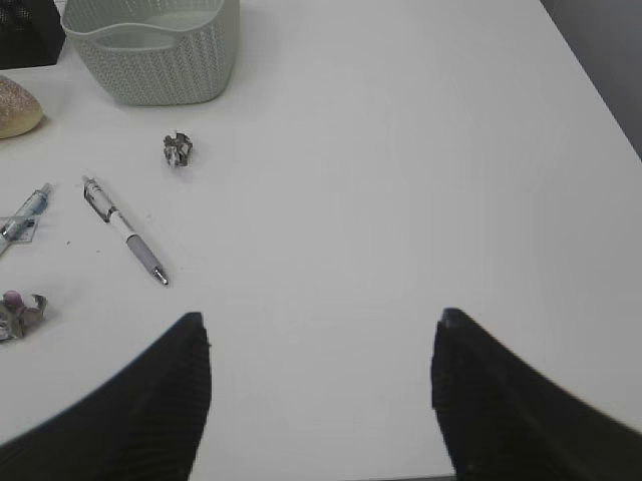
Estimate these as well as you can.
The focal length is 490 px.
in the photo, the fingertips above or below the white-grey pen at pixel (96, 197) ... below
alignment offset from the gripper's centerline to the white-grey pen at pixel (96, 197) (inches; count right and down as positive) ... (-7.4, 3.4)
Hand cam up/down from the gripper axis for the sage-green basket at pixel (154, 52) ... up
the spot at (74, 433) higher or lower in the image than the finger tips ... lower
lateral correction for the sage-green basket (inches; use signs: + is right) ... -5.6
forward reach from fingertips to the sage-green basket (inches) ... 14.9
